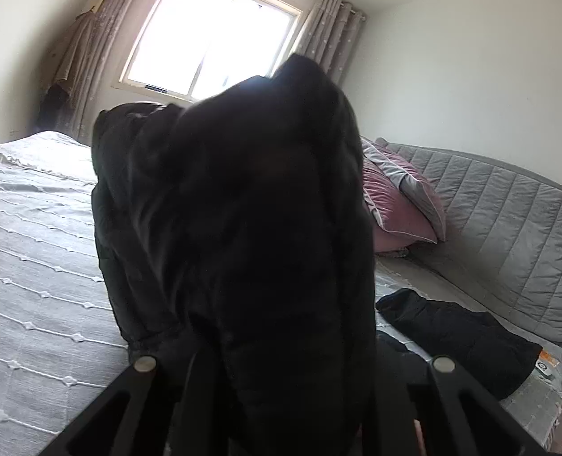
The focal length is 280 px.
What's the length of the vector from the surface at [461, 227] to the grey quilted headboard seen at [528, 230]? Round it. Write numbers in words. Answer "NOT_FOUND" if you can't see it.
fourteen inches

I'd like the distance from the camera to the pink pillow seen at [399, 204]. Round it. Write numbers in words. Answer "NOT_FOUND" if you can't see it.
forty-two inches

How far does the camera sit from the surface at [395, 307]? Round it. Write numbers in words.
twenty-four inches

